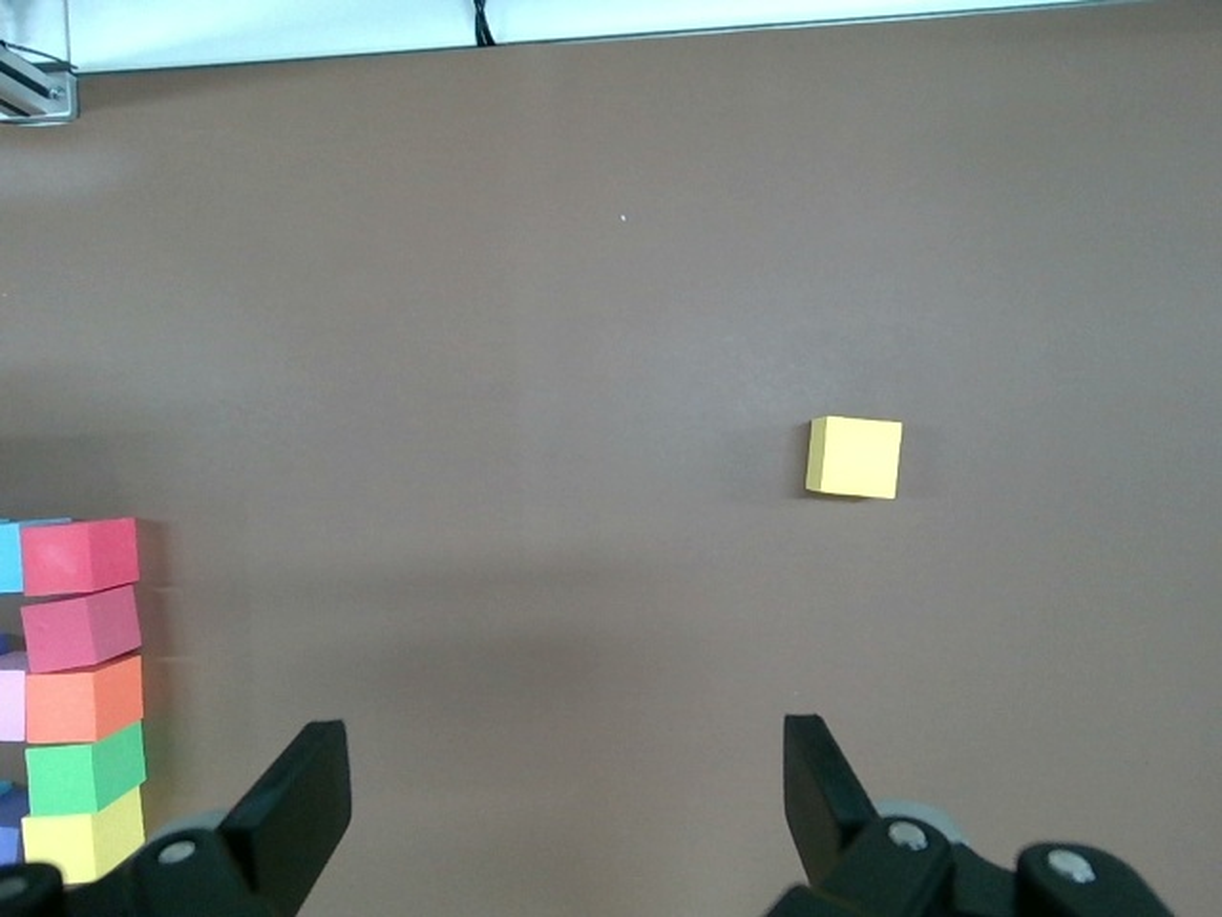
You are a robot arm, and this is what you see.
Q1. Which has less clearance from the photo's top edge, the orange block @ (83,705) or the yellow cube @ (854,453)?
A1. The yellow cube.

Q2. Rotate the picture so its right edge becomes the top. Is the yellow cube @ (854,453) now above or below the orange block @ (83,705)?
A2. Above.

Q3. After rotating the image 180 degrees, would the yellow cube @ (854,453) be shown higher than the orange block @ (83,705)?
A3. No.

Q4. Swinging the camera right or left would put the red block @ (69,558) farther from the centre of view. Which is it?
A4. Right.

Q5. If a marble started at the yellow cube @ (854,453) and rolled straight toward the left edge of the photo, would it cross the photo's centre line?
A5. Yes.

